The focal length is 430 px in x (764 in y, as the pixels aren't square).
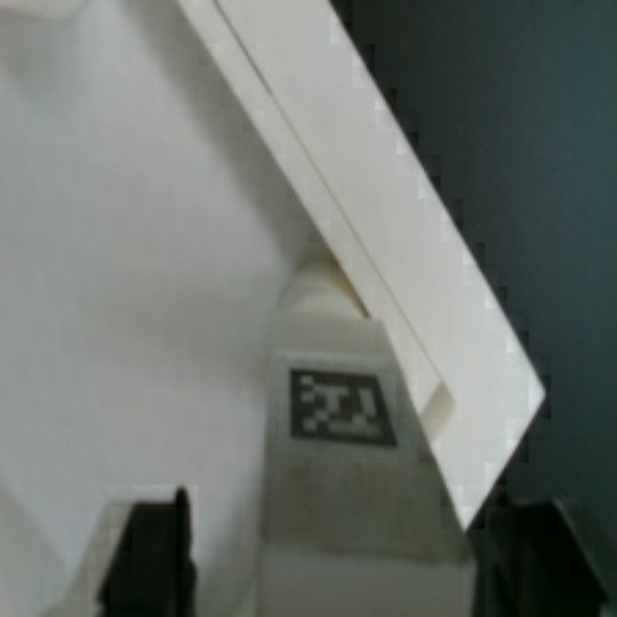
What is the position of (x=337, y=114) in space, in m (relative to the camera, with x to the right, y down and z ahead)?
(0.007, -0.030, 0.122)

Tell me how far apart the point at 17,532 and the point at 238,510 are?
0.085 meters

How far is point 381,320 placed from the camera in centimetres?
12.6

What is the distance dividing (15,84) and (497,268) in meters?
0.170

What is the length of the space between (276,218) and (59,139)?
0.075m

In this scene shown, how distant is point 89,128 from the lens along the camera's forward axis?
147 millimetres

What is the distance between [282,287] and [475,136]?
0.074 meters

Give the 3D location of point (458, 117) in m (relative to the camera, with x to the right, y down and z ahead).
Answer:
(0.050, -0.036, 0.151)

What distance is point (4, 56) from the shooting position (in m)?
0.143

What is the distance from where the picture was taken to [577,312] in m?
0.161

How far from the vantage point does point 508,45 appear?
148 mm

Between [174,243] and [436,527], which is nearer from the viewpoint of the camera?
[436,527]

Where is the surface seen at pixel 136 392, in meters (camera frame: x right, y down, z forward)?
(-0.065, 0.018, 0.161)

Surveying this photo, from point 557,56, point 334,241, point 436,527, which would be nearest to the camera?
point 436,527

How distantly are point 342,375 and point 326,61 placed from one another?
51mm

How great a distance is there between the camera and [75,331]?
15.7 centimetres

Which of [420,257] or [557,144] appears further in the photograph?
[557,144]

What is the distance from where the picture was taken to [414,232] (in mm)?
128

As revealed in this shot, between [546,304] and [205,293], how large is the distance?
125 millimetres

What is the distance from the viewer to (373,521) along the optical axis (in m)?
0.067

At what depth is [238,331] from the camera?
0.158m

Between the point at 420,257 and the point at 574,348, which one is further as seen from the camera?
the point at 574,348

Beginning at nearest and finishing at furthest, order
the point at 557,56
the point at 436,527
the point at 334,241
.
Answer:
the point at 436,527 → the point at 334,241 → the point at 557,56
